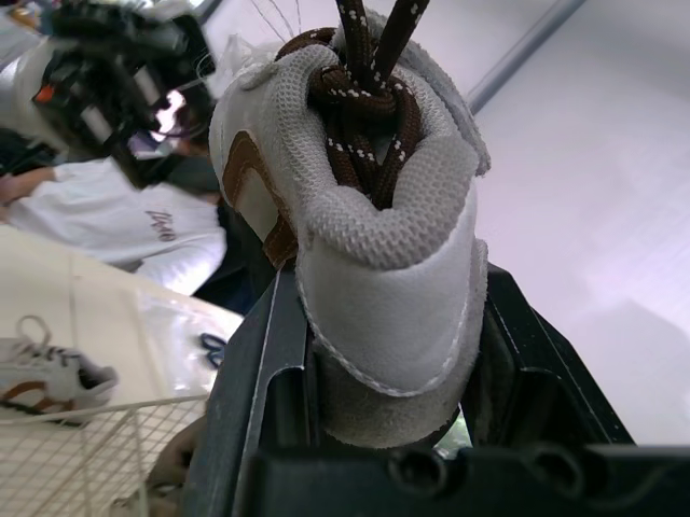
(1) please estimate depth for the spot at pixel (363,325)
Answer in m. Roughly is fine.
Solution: 0.06m.
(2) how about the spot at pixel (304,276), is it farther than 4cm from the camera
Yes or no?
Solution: Yes.
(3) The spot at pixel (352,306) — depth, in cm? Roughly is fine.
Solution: 6cm.
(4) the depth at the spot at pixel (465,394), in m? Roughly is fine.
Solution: 0.08m.
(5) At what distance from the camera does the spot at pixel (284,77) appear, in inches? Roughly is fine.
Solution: 3in.
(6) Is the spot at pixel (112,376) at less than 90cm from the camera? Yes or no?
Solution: Yes.
